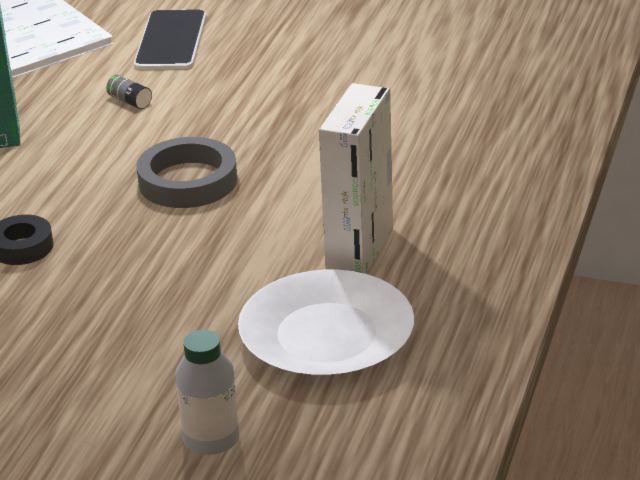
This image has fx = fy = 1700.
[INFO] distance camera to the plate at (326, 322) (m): 1.58
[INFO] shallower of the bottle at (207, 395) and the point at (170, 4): bottle at (207, 395)
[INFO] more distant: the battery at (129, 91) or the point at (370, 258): battery at (129, 91)
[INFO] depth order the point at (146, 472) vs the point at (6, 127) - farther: point at (6, 127)
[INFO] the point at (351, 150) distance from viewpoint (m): 1.57
